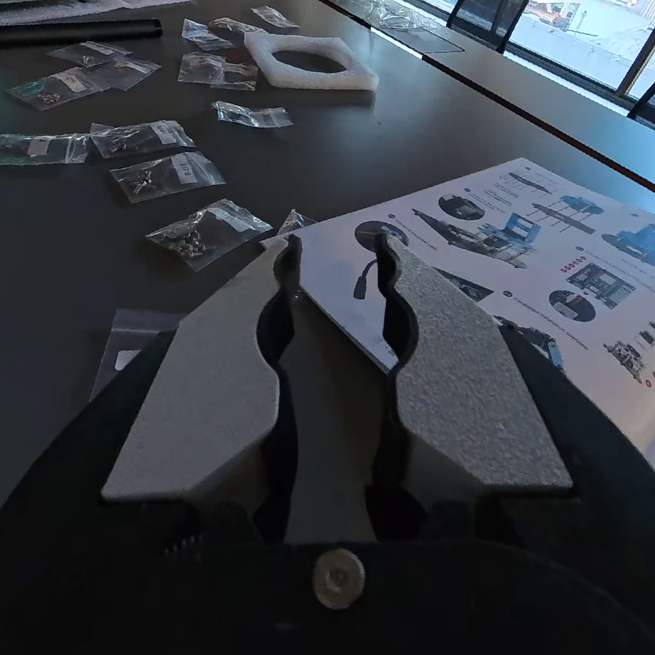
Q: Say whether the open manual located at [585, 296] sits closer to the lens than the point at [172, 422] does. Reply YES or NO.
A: NO
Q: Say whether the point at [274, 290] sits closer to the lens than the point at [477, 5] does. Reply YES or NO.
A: YES
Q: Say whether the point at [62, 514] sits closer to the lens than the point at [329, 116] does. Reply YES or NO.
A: YES
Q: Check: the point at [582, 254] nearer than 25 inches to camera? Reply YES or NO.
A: YES
